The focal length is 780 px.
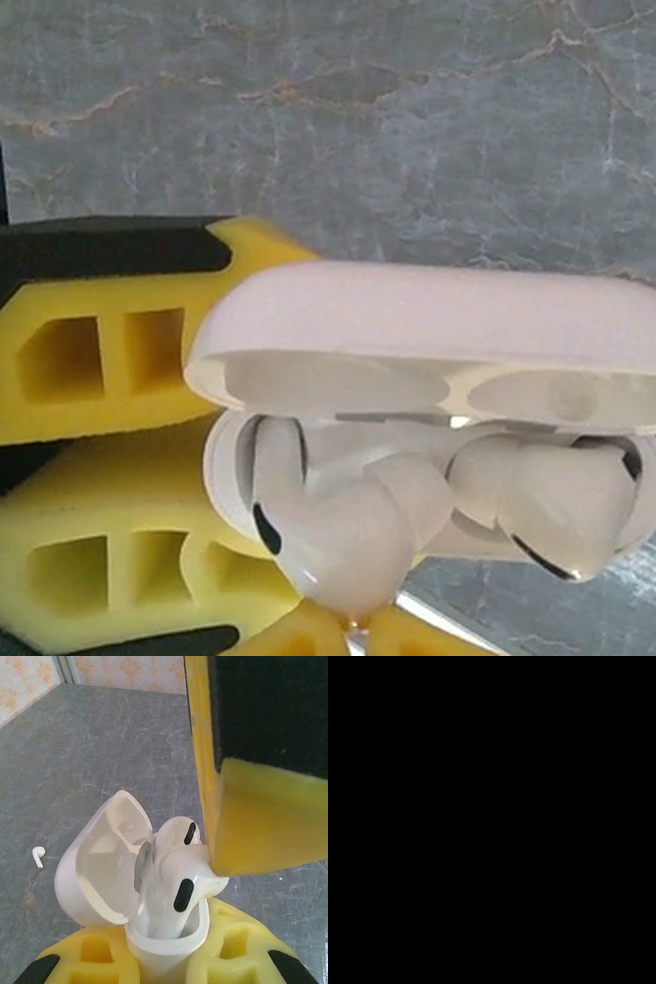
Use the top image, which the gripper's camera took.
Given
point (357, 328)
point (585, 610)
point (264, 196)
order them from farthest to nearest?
point (264, 196), point (585, 610), point (357, 328)

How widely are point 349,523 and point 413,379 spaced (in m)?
0.018

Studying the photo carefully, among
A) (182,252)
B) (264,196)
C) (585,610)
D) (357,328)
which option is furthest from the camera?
(264,196)

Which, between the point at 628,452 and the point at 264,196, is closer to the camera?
the point at 628,452

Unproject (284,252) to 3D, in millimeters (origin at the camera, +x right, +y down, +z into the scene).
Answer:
(-6, -10, 104)

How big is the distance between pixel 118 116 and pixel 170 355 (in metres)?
0.339

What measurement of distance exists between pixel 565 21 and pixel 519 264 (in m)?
0.095

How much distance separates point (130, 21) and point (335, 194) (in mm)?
148

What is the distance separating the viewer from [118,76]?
1.345ft

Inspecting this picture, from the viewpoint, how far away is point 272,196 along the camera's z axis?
0.372 metres

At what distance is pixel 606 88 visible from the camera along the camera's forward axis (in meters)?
0.296

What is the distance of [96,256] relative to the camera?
0.096m

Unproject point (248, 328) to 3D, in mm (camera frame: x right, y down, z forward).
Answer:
(-8, 0, 80)

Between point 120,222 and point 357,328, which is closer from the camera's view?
point 357,328

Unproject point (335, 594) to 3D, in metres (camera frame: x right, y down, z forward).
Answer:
(0.001, 0.030, 0.087)

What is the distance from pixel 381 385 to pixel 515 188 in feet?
0.810

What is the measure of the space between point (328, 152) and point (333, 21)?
0.187ft

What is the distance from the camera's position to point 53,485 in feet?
0.352

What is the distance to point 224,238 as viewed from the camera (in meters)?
0.101

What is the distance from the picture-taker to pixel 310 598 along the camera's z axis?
0.293 ft

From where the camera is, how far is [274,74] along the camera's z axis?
1.199 ft

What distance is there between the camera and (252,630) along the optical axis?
0.356 ft

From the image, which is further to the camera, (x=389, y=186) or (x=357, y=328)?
(x=389, y=186)
